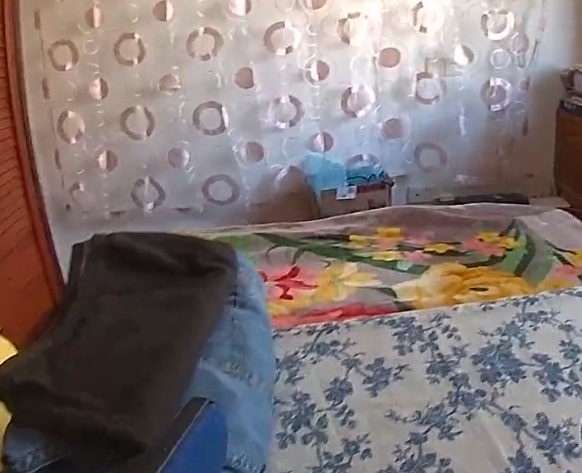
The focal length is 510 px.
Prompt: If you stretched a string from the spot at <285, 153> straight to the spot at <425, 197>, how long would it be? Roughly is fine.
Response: 65 centimeters

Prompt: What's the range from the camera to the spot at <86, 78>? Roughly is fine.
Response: 202 centimeters

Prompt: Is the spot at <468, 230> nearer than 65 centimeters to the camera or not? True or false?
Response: false

